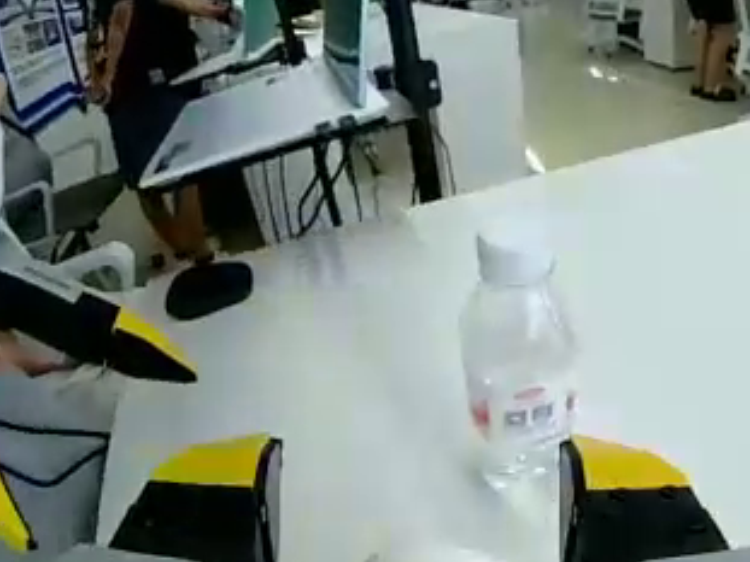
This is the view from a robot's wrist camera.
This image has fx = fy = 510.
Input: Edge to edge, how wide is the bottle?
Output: 5.3cm
